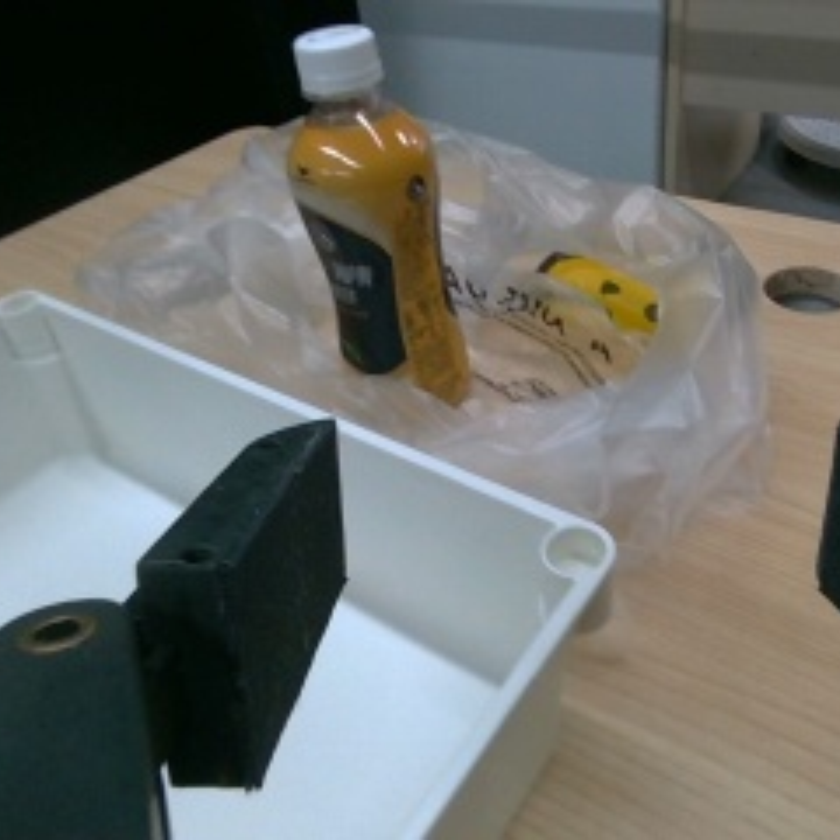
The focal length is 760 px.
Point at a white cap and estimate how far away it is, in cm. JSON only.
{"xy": [341, 57], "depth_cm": 26.8}
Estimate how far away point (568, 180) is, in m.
0.366
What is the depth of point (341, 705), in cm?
25.3
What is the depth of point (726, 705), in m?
0.246
